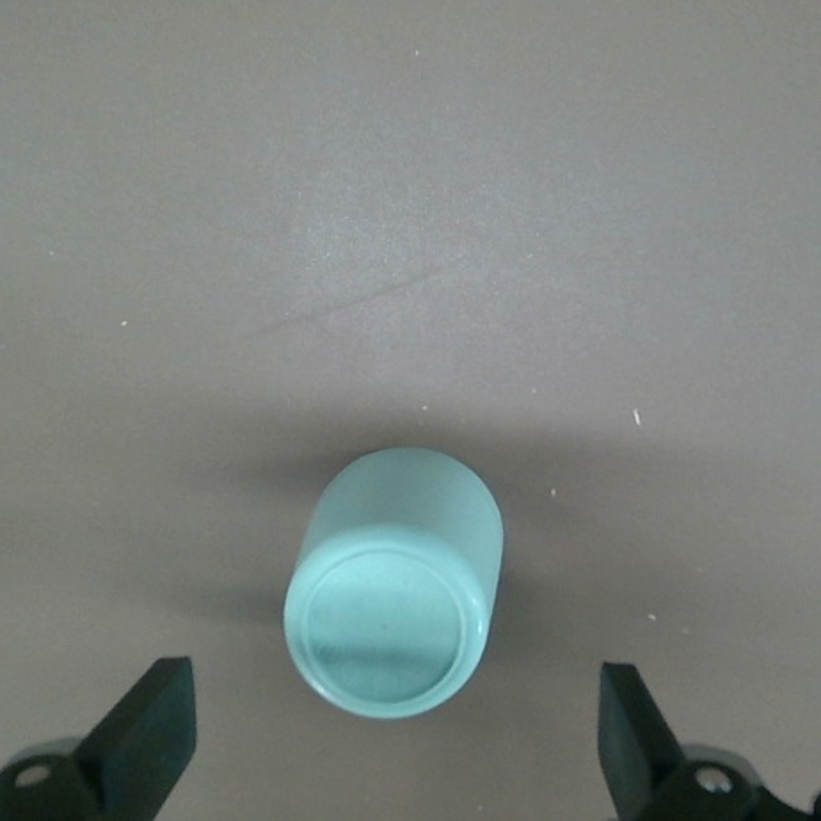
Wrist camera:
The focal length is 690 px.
Q: Could you tell me the width of the light blue cup?
A) 5.5 cm B) 16.8 cm C) 8.0 cm D) 11.6 cm
A: A
